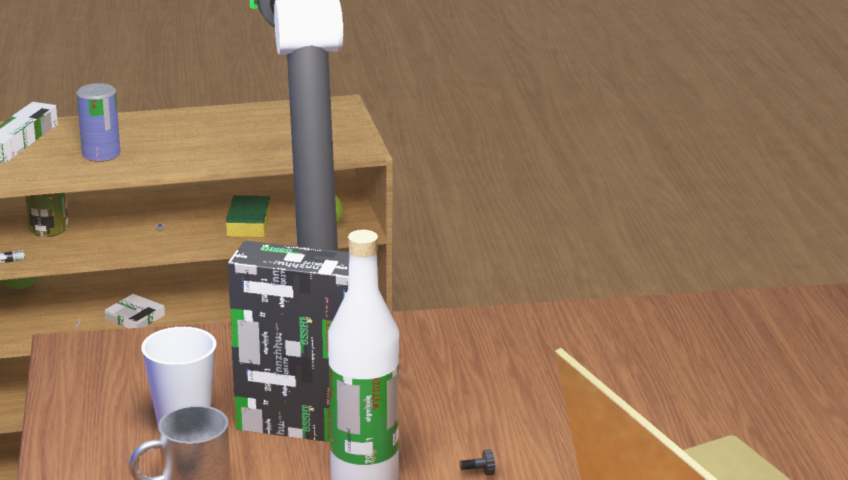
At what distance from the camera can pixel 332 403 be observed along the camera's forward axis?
6.143 ft

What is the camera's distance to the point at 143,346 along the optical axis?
1966 millimetres

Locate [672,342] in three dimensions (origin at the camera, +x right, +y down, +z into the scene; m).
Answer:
(0.319, 0.132, 2.209)

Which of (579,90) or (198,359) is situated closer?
(198,359)

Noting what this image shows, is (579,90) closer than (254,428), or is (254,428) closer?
(254,428)

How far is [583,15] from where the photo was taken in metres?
5.976

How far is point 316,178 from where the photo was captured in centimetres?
200.3

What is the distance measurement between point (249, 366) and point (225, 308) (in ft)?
3.822

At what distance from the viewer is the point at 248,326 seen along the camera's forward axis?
1.948m

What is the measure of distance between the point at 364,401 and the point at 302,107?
0.364m

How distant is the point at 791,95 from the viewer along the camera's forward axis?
5.331 metres

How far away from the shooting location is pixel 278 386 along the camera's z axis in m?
1.975

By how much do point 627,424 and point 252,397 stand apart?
0.486 m

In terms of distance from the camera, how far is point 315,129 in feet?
6.535

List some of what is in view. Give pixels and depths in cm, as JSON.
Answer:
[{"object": "bottle", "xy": [363, 374], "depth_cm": 183.2}, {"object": "box", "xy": [284, 336], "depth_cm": 194.3}]

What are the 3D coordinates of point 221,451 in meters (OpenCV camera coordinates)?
(-0.220, 0.230, 1.871)

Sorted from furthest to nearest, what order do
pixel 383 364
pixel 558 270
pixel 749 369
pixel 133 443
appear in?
1. pixel 558 270
2. pixel 749 369
3. pixel 133 443
4. pixel 383 364

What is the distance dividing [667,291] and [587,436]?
2.389m
